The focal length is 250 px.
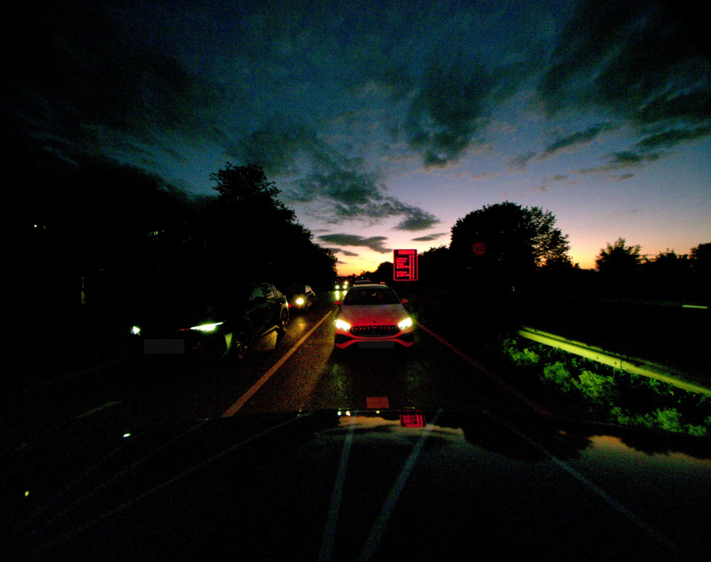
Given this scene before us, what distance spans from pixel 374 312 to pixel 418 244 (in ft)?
70.2

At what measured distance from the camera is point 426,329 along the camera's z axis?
27.3ft

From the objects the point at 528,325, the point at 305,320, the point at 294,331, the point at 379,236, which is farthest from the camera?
the point at 379,236

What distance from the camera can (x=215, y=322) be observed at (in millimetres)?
4693

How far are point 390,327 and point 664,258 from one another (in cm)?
7240

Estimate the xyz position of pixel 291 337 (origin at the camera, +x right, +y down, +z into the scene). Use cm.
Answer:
(-199, 165, 761)

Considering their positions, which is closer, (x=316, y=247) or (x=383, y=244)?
(x=383, y=244)

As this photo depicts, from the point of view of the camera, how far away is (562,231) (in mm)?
29777

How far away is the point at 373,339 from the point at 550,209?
111ft

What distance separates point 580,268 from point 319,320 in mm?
73366

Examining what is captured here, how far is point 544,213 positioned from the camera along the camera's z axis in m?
29.6

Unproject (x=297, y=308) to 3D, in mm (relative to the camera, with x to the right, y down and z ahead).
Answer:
(-2954, 1237, 12464)

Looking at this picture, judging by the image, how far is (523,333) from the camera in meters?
4.47

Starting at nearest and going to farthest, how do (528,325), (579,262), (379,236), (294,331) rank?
(528,325) < (294,331) < (379,236) < (579,262)

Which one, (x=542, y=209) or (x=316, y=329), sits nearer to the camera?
(x=316, y=329)

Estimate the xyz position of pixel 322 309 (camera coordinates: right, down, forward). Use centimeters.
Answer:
(-209, 158, 1536)

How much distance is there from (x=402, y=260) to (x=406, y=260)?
43 cm

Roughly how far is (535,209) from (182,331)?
36.1m

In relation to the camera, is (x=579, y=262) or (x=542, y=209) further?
(x=579, y=262)

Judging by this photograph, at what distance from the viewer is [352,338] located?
5009mm

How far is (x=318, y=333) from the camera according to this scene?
8158 millimetres

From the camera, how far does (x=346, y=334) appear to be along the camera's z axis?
5.10 metres

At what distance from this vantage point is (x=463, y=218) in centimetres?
3755
